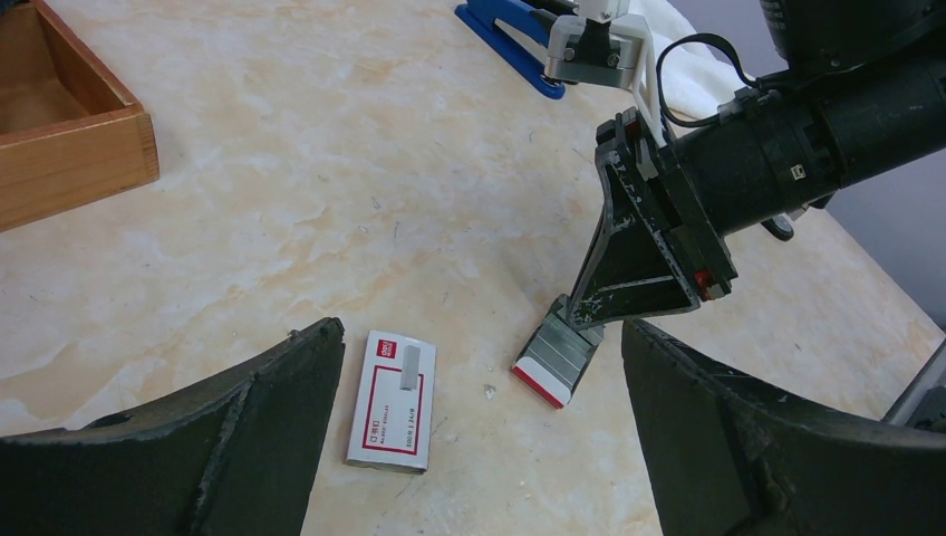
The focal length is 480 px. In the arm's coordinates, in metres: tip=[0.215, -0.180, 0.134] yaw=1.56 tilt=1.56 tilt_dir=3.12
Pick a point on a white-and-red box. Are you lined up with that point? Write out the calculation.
White-and-red box: at (388, 446)
Where the gripper would land, going straight down: (392, 445)
Error right in the image ≈ -0.002 m
Error up in the image ≈ -0.001 m
Image right, in the arm's axes = (cos(yaw), sin(yaw)) = (cos(1.56), sin(1.56)) = (0.011, 1.000)
Image up, in the arm's axes = (-sin(yaw), cos(yaw)) = (-1.000, 0.011)
Move = error right × image right + error up × image up = -0.002 × (0.011, 1.000) + (-0.001) × (-1.000, 0.011) = (0.001, -0.002) m
Goal = tip + move = (0.215, -0.180) + (0.001, -0.002) = (0.216, -0.182) m
Length of the move = √(0.001² + (-0.002)²) = 0.002 m
Lined up (within 0.02 m)? 0.002 < 0.02, so yes
